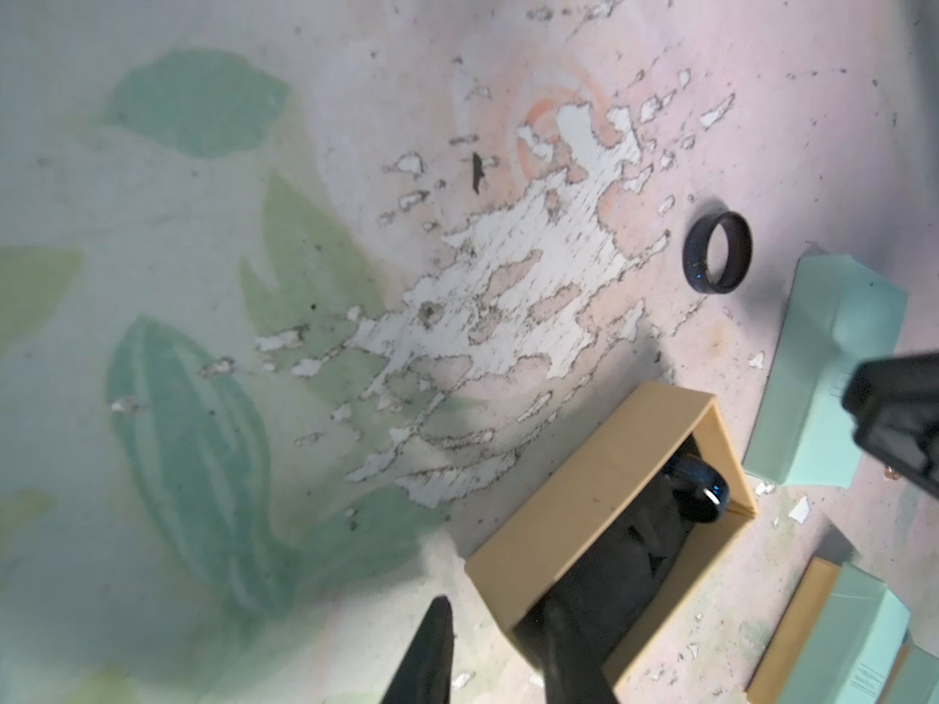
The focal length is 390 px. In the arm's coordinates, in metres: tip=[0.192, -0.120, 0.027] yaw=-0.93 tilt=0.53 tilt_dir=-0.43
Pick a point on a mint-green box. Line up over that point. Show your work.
Mint-green box: at (922, 680)
Spot straight below the gripper: (497, 601)
Offset right in the picture ≈ 0.292 m
Offset up in the picture ≈ -0.158 m
Picture right, in the arm's axes = (cos(yaw), sin(yaw)) = (cos(-0.93), sin(-0.93)) = (0.598, -0.802)
Picture up, in the arm's axes = (-sin(yaw), cos(yaw)) = (0.802, 0.598)
Move = offset right · picture right + offset up · picture up = 0.292 · (0.598, -0.802) + (-0.158) · (0.802, 0.598) = (0.048, -0.329) m
Goal = tip + move = (0.192, -0.120) + (0.048, -0.329) = (0.240, -0.449) m
Length of the move = √(0.048² + (-0.329)²) = 0.332 m
Lined up already (within 0.02 m)? 0.332 ≥ 0.02, so no
